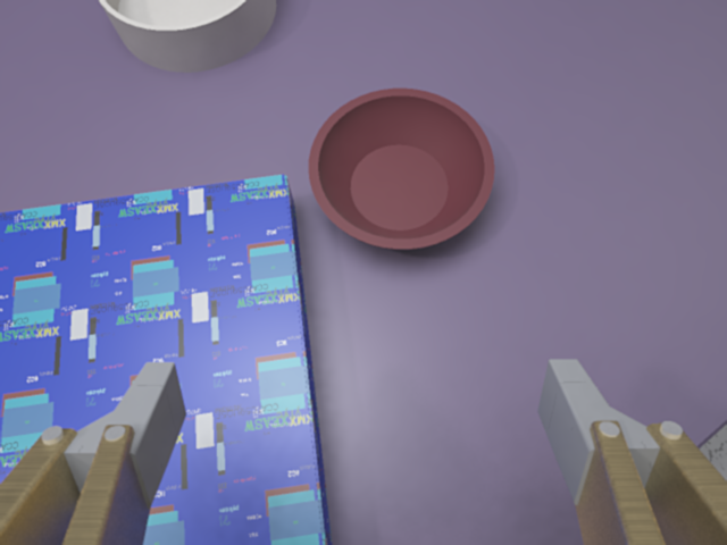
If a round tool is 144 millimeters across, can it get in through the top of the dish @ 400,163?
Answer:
No
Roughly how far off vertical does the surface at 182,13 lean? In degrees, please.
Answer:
90
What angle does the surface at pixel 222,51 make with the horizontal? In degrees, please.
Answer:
89
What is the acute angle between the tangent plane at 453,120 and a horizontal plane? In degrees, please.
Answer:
65
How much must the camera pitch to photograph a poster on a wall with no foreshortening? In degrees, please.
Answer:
69
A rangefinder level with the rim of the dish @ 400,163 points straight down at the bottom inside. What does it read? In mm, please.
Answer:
22
